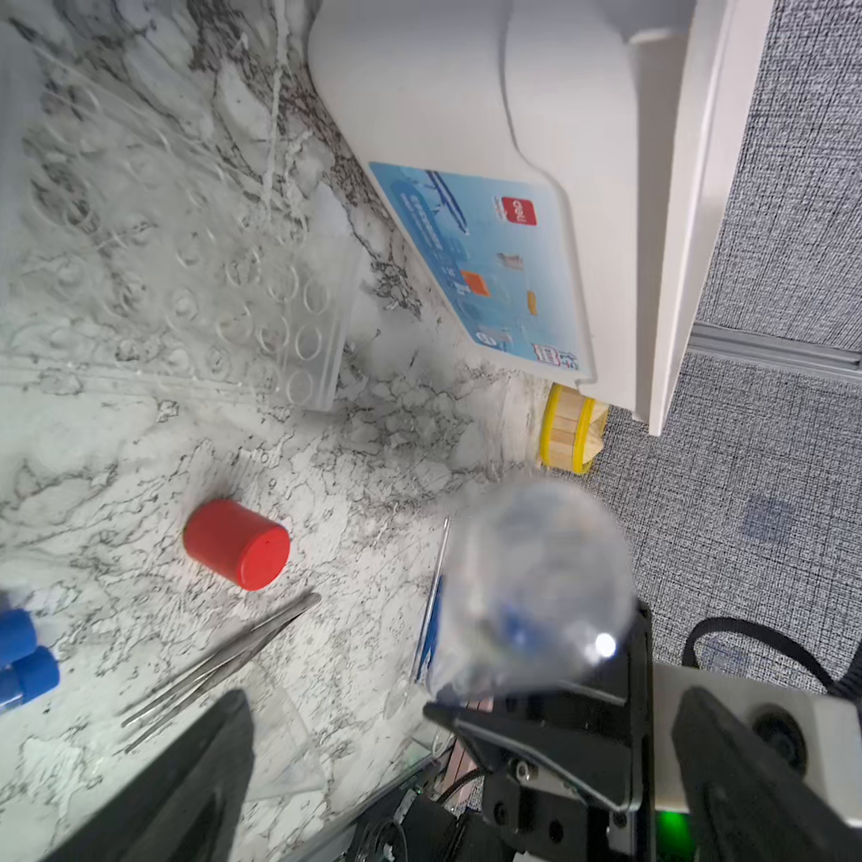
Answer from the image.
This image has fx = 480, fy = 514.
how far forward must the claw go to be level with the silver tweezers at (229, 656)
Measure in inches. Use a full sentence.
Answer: The approach-axis offset between the TCP and the silver tweezers at (229, 656) is 4.7 inches.
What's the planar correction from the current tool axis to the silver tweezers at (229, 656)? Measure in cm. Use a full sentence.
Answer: Aligning the claw with the silver tweezers at (229, 656) in the gripper's own frame takes 11.9 centimeters left and 11.9 centimeters down.
